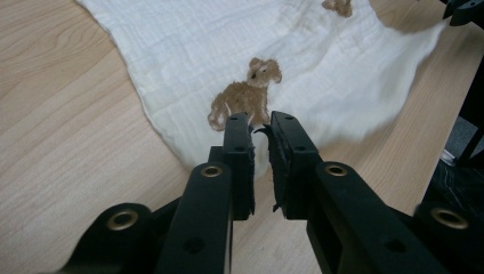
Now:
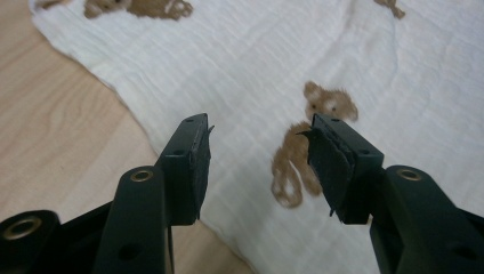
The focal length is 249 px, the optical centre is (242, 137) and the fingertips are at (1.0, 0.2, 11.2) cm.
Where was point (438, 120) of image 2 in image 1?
[336, 94]
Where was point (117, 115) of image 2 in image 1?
[108, 47]
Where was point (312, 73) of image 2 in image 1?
[259, 54]
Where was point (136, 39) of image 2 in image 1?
[134, 4]
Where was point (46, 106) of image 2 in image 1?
[56, 30]
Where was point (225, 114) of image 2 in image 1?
[187, 64]
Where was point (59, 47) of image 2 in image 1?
out of view
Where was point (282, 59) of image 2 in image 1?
[239, 40]
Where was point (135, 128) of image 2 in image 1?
[119, 58]
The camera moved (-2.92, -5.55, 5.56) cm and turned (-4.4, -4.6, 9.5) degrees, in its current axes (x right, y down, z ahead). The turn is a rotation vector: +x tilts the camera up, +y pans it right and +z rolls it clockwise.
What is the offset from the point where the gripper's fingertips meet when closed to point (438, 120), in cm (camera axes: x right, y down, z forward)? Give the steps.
In image 1: (336, 94)
Lens distortion: small
With the camera's turn undone = (336, 94) rotated by (4.4, 4.6, -9.5) degrees = (351, 55)
Shift in x = 351 - 438 = -87 px
Pixels from centre = 351 - 242 = 109 px
Depth = (focal length · move right - pixels from centre · move ahead) / shift = (249 · (-2.92) - 109 · 5.56) / (-87) = (-727.08 - 606.04) / (-87) = -1333.12 / (-87) = 15.3 cm
Right of the camera ≈ 12.3 cm
Down from the camera ≈ -1.0 cm
Offset = (right, down, depth) - fingertips = (12.3, -1.0, 15.3) - (1.0, 0.2, 11.2) = (11.3, -1.2, 4.1) cm
Between the fingers? no
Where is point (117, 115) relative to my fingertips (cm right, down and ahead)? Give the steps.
In image 1: (108, 47)
Lens distortion: small
With the camera's turn undone = (108, 47) rotated by (4.4, 4.6, -9.5) degrees = (115, 51)
Shift in y = 51 - 115 = -64 px
Pixels from centre = 51 - 137 = -86 px
Depth = (focal length · move down - pixels from centre · move ahead) / shift = (249 · (-5.55) - (-86) · 5.56) / (-64) = (-1381.95 - (-478.16)) / (-64) = -903.79 / (-64) = 14.1 cm
Right of the camera = (x - centre x) · depth / focal length = (117 - 242) · 14.1 / 249 = -7.1 cm
Down from the camera = (y - centre y) · depth / focal length = (115 - 137) · 14.1 / 249 = -1.2 cm
Offset = (right, down, depth) - fingertips = (-7.1, -1.2, 14.1) - (1.0, 0.2, 11.2) = (-8.1, -1.4, 2.9) cm
Between the fingers? no
